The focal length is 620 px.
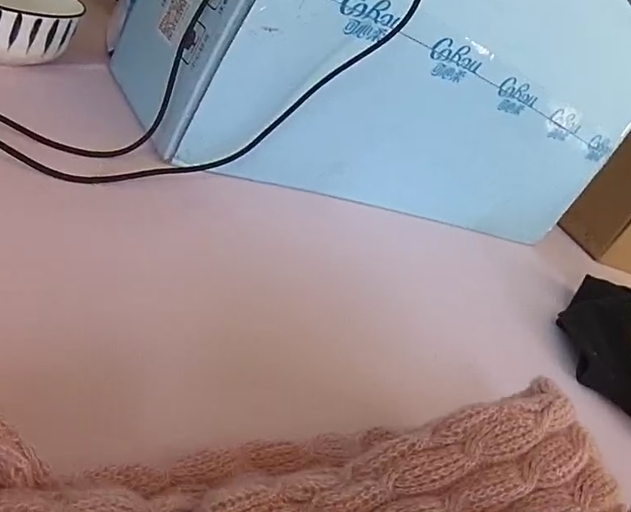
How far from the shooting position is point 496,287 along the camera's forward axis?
0.51 meters

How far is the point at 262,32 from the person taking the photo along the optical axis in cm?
36.0

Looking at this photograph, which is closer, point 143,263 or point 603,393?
point 143,263

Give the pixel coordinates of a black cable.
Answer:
[93,179]

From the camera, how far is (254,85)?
0.38 m

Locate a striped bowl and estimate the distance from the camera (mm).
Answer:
[14, 17], 380 mm

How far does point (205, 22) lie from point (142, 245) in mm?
155

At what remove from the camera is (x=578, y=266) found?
754 millimetres

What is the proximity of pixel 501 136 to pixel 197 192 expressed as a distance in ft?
0.92

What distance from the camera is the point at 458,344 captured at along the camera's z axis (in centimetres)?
38.9

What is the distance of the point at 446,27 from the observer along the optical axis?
1.377 feet

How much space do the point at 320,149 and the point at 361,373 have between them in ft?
0.63

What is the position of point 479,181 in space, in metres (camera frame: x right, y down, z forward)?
(0.148, -0.072, 0.559)

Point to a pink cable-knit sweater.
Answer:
[387,484]

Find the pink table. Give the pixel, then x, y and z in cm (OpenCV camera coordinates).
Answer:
(204,284), at (-5.5, 1.3, 30.6)

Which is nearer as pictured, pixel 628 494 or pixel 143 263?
pixel 143 263

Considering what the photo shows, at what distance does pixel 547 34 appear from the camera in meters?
0.47

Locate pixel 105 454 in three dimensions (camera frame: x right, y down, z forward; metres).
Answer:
(-0.072, 0.064, 0.194)

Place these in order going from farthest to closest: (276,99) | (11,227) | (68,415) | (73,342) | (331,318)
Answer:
(276,99)
(331,318)
(11,227)
(73,342)
(68,415)

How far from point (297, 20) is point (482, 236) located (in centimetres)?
33.3

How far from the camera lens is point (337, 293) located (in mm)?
365
